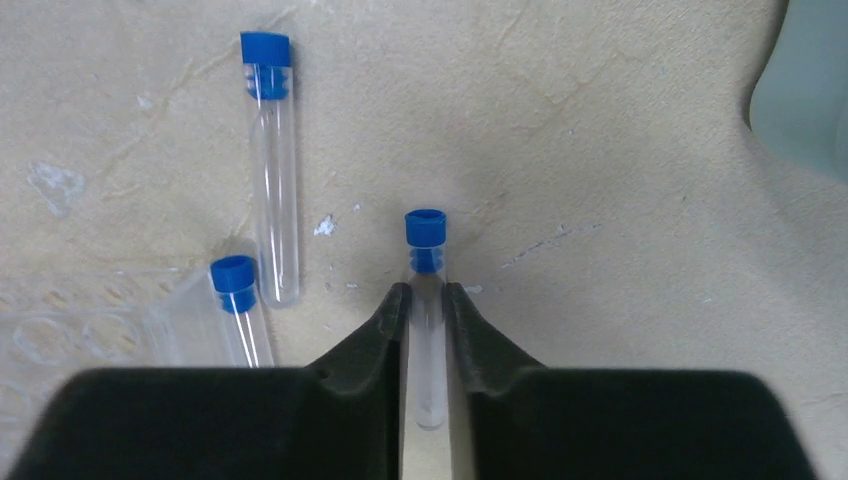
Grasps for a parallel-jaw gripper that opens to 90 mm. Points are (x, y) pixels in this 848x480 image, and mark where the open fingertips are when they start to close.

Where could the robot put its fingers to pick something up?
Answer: [[206, 58], [331, 79]]

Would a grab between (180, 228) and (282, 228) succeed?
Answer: No

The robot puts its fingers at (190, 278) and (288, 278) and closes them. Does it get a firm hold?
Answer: Yes

